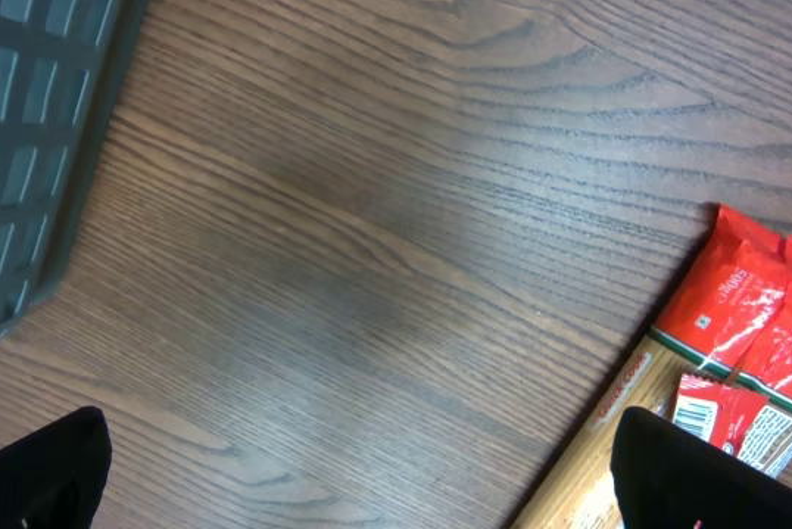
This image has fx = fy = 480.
right of the claw: the grey basket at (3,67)? Return a boolean.

False

how much further does the gripper need to advance to be level with the grey basket
Measure in m.

About 0.109 m, forward only.

To point my fingers straight at the grey basket, up or down in my image?

Up in the wrist-cam view.

